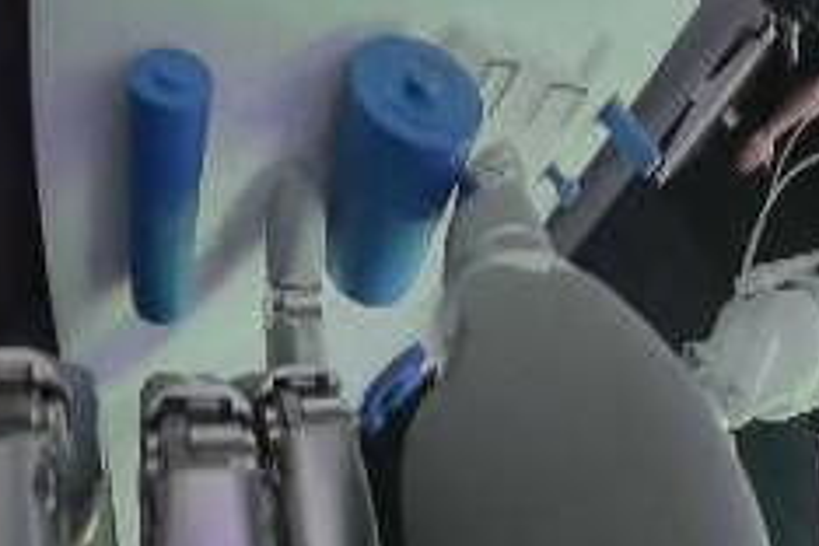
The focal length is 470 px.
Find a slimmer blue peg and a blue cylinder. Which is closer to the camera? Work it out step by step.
Slimmer blue peg: at (166, 176), depth ≈ 7.3 cm
Blue cylinder: at (393, 166), depth ≈ 10.8 cm
Depths: 7.3 < 10.8
Closer to the camera: slimmer blue peg
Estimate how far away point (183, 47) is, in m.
0.076
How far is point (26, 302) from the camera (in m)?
0.089
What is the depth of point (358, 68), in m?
0.105
